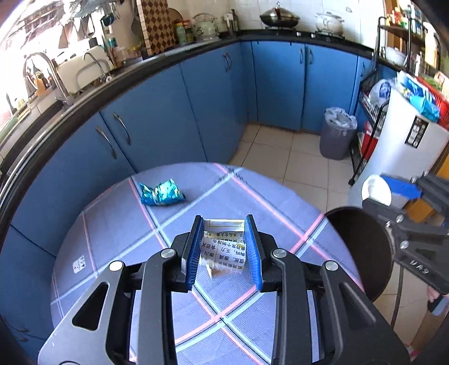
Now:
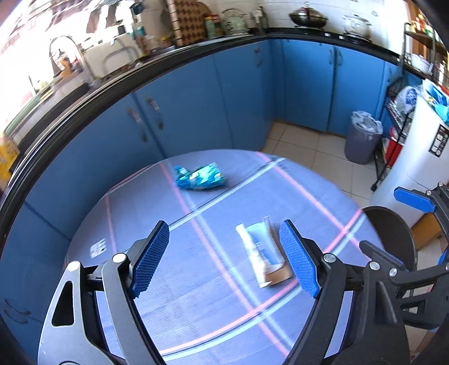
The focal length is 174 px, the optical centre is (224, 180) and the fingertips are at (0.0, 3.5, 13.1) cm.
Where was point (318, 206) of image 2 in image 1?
[276, 215]
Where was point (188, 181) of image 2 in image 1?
[151, 198]
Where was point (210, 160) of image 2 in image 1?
[171, 175]
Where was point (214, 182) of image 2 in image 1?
[174, 197]
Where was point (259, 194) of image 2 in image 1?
[216, 206]
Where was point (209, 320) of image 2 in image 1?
[176, 327]
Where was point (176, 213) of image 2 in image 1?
[142, 228]
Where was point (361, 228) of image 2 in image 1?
[322, 233]
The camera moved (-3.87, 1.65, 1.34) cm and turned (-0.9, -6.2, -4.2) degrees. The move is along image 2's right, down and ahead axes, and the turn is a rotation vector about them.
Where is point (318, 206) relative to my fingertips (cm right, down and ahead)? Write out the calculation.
Same point in image 1: (276, 215)
Lens distortion: too large to triangulate
Estimated depth ≈ 22.5 cm
Right of the camera ≈ 13.9 cm
Down from the camera ≈ 3.8 cm
Offset = (right, down, depth) - fingertips = (13.9, 3.8, 22.5) - (0.0, 3.5, 13.1) = (13.9, 0.3, 9.4) cm
Between the fingers? no
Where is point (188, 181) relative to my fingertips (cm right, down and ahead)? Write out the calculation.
Same point in image 1: (151, 198)
Lens distortion: too large to triangulate
Estimated depth ≈ 27.4 cm
Right of the camera = (x - centre x) × depth / focal length = (188 - 224) × 27.4 / 174 = -5.7 cm
Down from the camera = (y - centre y) × depth / focal length = (181 - 180) × 27.4 / 174 = 0.2 cm
Offset = (right, down, depth) - fingertips = (-5.7, 0.2, 27.4) - (0.0, 3.5, 13.1) = (-5.7, -3.3, 14.3) cm
Between the fingers? no
